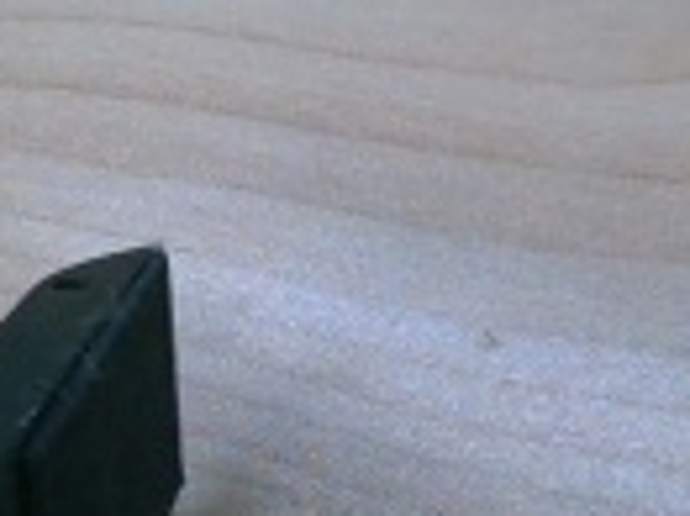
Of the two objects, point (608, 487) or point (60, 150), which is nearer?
point (608, 487)

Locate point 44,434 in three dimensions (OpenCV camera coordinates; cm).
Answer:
(-1.7, 1.0, 6.7)

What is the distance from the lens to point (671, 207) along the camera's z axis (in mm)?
119

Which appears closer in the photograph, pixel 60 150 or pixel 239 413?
pixel 239 413

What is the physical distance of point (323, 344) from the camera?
116mm

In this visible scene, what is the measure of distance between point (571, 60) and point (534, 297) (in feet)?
0.104

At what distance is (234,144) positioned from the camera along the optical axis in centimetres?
13.1

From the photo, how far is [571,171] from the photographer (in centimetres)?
12.3

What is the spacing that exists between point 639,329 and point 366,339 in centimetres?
2.7

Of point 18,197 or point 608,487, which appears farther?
point 18,197

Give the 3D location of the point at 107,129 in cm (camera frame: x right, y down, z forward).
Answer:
(-2.7, -1.5, 13.4)

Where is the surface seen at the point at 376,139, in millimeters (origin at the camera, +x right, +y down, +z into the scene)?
(4, -13, 129)

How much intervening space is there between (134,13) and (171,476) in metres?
0.067

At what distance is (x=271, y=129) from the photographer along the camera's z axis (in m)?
0.131

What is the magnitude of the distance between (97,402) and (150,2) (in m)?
0.081

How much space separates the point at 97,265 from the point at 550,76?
6.3cm

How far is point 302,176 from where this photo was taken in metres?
0.127

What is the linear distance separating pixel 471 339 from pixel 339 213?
0.021 metres

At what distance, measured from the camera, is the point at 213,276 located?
0.122 metres

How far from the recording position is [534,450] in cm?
10.7

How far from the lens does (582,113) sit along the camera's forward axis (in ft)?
0.416
